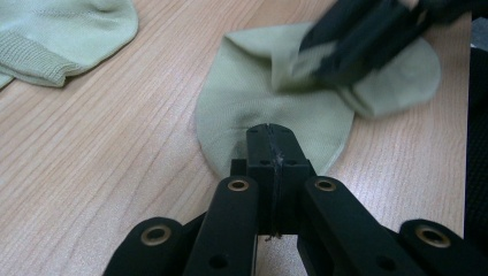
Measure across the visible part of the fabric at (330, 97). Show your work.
True span ≈ 12.8 cm
Edge pixels: (197, 102), (433, 94)
Span in pixels = sqrt((433 - 197)^2 + (102 - 94)^2) = 236 px
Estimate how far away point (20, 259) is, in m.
0.090
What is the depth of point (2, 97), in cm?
12.3
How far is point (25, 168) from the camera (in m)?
0.106
